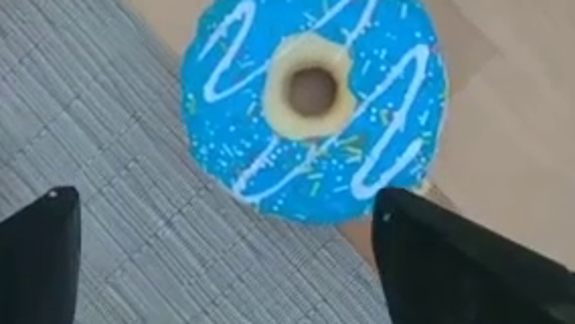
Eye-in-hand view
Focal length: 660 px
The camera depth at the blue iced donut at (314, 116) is 0.209m.
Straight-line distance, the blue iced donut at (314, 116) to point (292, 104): 0.008m.
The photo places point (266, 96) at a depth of 0.202m.
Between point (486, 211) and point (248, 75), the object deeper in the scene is point (486, 211).
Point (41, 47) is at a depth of 0.226m.
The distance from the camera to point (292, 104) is 0.209m.
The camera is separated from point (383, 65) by 0.202m.
